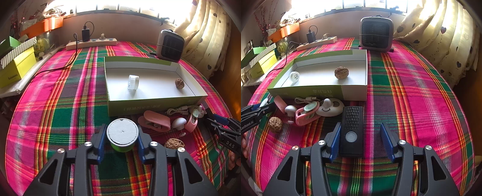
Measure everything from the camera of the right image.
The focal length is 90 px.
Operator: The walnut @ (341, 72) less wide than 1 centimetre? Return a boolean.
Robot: False
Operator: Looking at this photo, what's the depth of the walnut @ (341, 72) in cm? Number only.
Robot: 17.7
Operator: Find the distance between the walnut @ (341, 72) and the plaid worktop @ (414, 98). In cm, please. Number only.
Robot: 15.2
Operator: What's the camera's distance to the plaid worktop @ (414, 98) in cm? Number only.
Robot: 15.8
